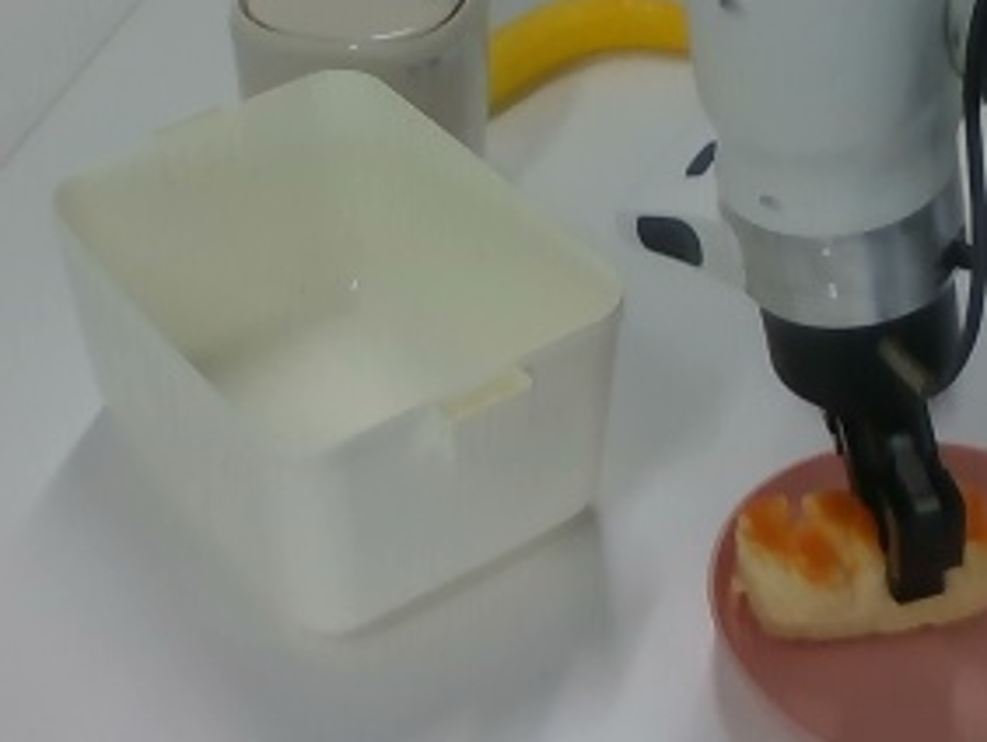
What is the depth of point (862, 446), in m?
0.852
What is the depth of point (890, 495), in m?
0.865
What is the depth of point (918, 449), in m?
0.829
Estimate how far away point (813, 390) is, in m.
0.824
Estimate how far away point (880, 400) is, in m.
0.815
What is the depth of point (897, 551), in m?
0.835
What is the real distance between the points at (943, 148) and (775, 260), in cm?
7.1
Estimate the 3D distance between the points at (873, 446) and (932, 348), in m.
0.050
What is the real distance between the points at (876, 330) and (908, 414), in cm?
3.8
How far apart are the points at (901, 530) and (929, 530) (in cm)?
1.3
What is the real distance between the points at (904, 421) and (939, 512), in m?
0.037
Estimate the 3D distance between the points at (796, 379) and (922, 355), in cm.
4.9
